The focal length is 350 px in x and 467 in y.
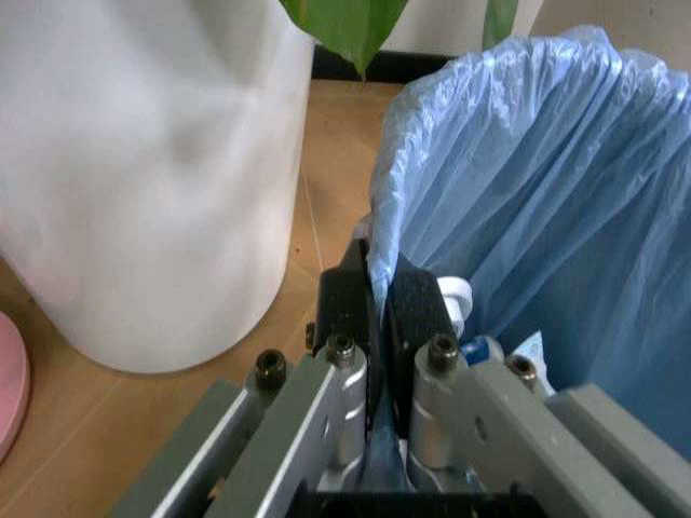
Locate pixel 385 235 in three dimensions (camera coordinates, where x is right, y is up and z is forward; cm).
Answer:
(1.3, 0.6, 10.9)

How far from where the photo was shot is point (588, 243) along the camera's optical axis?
212 millimetres

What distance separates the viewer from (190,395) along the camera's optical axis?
0.435m

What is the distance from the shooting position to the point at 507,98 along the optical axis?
0.155 meters

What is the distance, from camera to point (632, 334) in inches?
8.34

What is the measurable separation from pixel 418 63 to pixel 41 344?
0.841 meters

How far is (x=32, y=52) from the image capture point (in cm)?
19.3

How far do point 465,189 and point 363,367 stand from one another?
5.01 inches

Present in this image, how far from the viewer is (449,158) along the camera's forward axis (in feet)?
0.544

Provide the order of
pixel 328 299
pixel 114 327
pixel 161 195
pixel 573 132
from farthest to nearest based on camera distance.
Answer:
pixel 114 327 → pixel 161 195 → pixel 573 132 → pixel 328 299

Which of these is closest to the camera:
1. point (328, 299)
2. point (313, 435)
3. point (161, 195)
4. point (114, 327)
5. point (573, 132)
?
point (313, 435)

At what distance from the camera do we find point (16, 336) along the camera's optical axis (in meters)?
0.399

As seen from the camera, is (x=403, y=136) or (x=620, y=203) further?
(x=620, y=203)

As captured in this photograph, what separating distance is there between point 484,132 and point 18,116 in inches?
10.90

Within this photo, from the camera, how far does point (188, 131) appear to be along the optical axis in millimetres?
250

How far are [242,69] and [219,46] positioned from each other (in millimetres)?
24

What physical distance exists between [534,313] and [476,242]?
6.8cm

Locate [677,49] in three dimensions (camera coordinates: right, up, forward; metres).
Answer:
(0.403, 0.191, 0.417)

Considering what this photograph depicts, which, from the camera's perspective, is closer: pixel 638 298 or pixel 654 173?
pixel 654 173

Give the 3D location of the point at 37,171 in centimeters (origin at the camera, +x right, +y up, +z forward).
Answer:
(-21.7, 4.7, 24.3)

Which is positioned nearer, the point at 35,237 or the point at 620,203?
the point at 620,203

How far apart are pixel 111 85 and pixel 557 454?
0.258 metres

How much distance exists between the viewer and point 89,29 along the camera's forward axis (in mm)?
191
